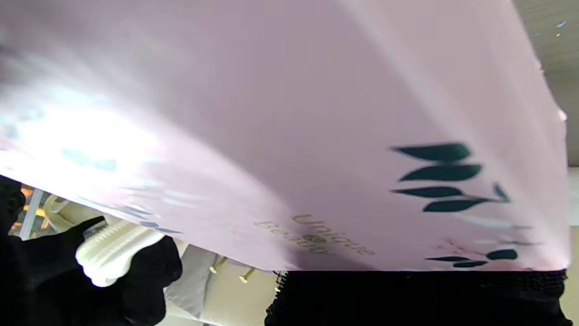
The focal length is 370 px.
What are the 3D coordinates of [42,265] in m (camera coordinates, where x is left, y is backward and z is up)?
(0.143, -0.223, -0.060)

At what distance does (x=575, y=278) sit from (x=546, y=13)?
0.29 metres

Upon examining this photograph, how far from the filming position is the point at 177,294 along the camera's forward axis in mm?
695

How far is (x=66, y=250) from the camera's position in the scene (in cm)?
22.3

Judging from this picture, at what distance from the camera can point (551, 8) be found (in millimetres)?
201

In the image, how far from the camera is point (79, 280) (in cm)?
23.0

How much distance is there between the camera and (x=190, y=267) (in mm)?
704

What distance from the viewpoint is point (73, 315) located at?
227mm

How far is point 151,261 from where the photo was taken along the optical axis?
0.23 m

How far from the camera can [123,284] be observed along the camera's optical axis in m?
0.22

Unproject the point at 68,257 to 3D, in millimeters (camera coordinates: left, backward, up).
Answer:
(128, -223, -55)

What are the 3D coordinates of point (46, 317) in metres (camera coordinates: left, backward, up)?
(0.145, -0.227, -0.093)

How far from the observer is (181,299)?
2.261ft
